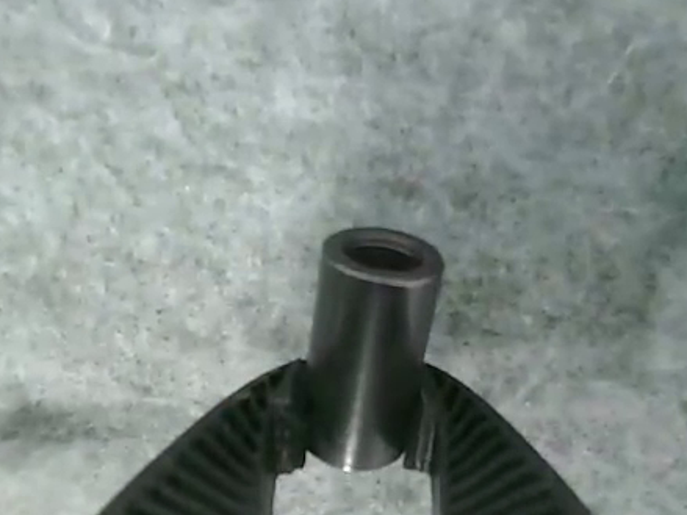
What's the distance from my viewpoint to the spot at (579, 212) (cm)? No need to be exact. I'd estimate 12cm.
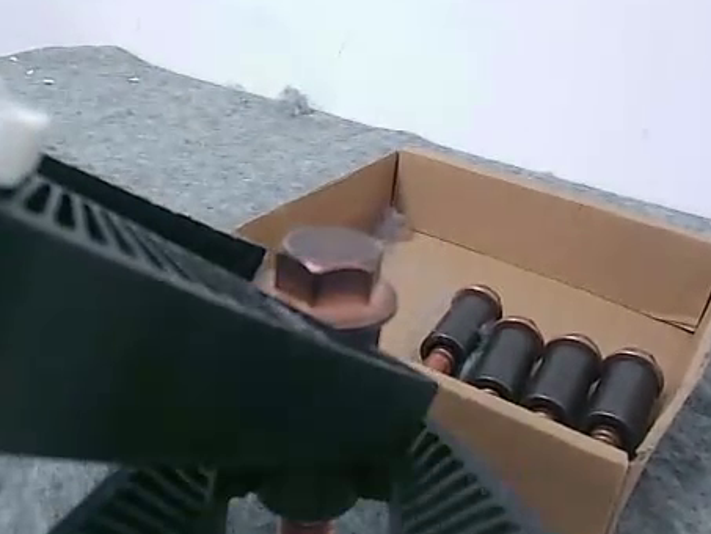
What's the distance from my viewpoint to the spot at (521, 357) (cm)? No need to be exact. I'd estimate 24cm.
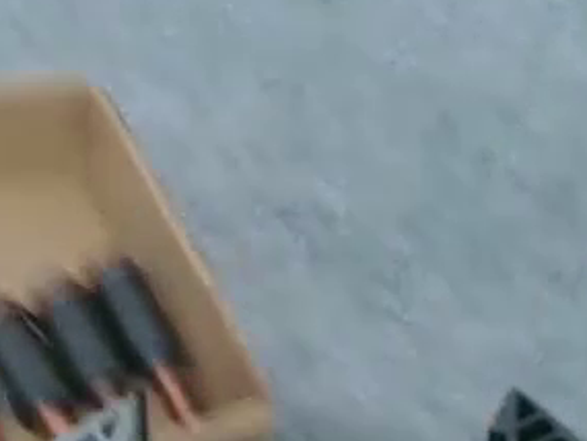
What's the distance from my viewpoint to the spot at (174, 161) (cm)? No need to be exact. I'd estimate 36cm.
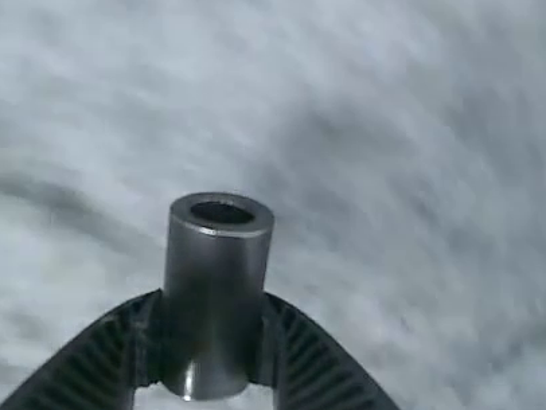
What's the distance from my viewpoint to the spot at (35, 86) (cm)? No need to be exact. I'd estimate 13cm.
